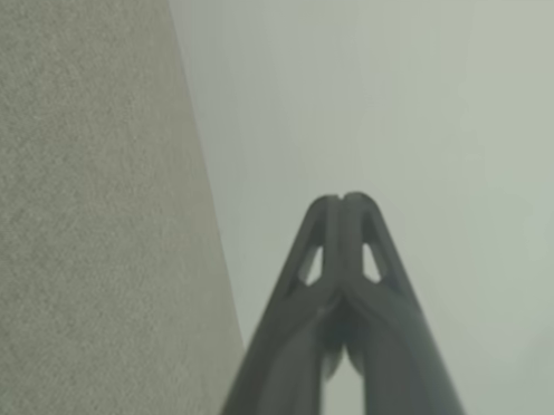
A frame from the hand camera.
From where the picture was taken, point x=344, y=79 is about 596 mm away.
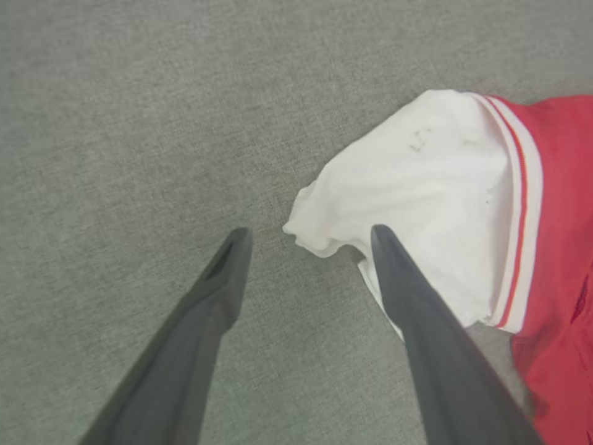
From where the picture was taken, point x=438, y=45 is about 164 mm away.
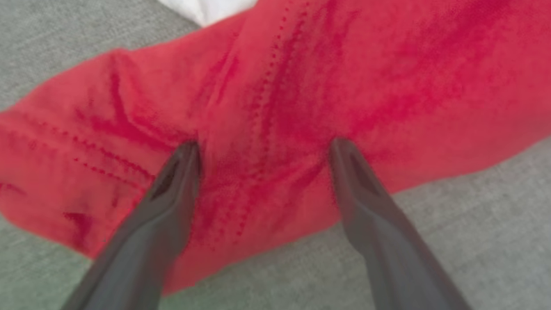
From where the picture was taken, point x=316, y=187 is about 97 mm away.
